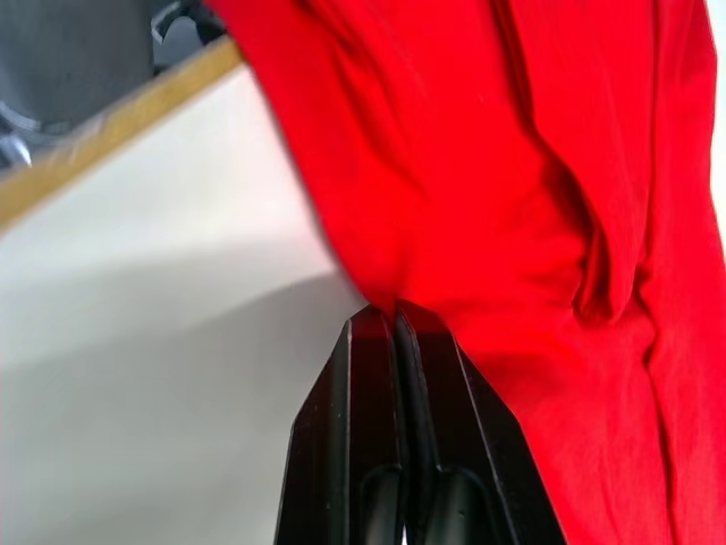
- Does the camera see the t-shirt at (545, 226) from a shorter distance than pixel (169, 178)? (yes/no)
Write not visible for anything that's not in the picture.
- No.
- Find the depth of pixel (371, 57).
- 9.3 cm.
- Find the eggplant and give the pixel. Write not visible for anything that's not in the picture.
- not visible
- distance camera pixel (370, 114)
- 9.6 cm.
